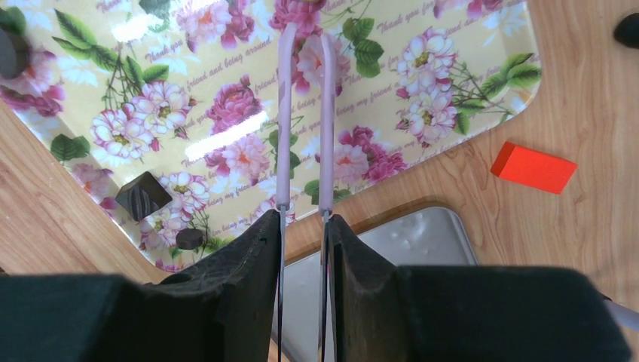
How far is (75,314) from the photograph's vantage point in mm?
31

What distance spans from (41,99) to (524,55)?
0.995 ft

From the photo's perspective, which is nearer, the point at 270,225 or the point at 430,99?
the point at 270,225

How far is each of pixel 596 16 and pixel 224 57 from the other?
23.0 centimetres

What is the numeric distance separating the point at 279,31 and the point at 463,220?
0.192 m

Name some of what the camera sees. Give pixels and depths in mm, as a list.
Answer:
- wooden tabletop (588, 90): 214 mm

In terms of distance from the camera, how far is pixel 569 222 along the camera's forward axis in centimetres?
25.5

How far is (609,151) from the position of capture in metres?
0.232

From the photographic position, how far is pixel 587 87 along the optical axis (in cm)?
21.4

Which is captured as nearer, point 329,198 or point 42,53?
point 329,198

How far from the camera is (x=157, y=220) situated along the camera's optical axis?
0.244 m

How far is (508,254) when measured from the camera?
0.872ft

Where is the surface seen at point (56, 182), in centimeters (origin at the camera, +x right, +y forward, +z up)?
(-18.9, 23.4, -0.3)

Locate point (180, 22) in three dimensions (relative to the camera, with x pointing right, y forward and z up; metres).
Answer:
(-0.080, 0.190, 0.093)

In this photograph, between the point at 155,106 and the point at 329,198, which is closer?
the point at 329,198

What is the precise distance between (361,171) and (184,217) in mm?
136

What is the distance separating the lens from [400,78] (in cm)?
20.5

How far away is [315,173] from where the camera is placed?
230 mm
